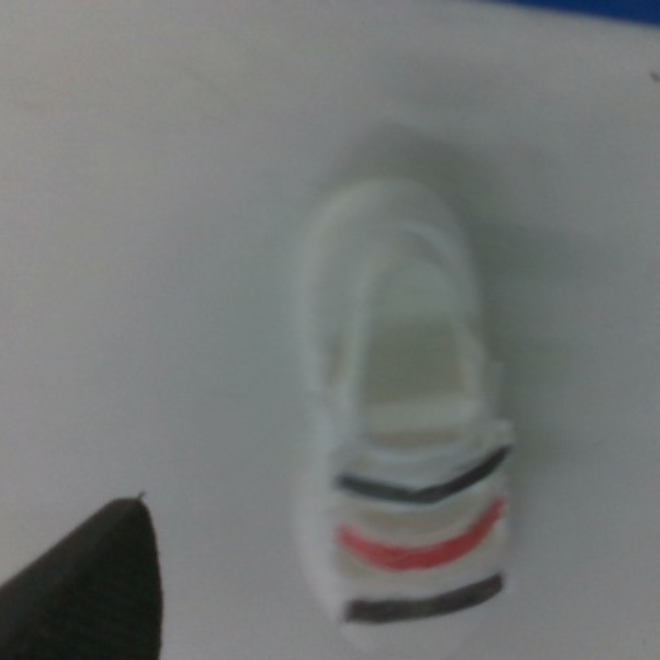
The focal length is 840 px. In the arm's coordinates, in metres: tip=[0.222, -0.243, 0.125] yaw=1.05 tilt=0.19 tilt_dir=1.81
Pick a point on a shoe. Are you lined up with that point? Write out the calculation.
Shoe: at (399, 439)
Spot straight below the gripper: (358, 368)
Offset right in the image ~ 0.009 m
Offset up in the image ~ -0.017 m
Image right, in the arm's axes = (cos(yaw), sin(yaw)) = (cos(1.05), sin(1.05)) = (0.498, 0.867)
Image up, in the arm's axes = (-sin(yaw), cos(yaw)) = (-0.867, 0.498)
Move = offset right * image right + offset up * image up = 0.009 * (0.498, 0.867) + (-0.017) * (-0.867, 0.498) = (0.019, -0.001) m
Goal = tip + move = (0.222, -0.243) + (0.019, -0.001) = (0.241, -0.244) m
Distance to move = sqrt(0.019**2 + (-0.001)**2) = 0.019 m
Lined up (within 0.02 m)? 0.019 < 0.02, so yes
